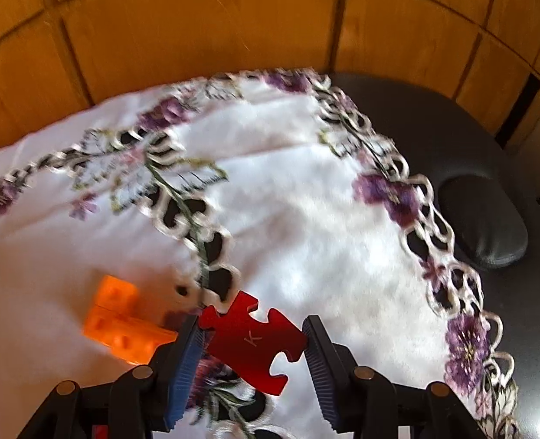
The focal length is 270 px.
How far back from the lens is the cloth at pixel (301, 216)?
Close to 18.5 centimetres.
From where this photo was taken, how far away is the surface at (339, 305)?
It's 15.0 centimetres away.
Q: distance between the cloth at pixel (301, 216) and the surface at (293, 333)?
That's roughly 9.4 centimetres.
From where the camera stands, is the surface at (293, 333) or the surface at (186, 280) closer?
The surface at (293, 333) is closer to the camera.
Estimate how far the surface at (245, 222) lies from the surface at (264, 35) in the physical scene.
Best guess: 30.4 centimetres.
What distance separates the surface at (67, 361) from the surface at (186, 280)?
9.9 centimetres or so.
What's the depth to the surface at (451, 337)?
Estimated at 13.8 centimetres.
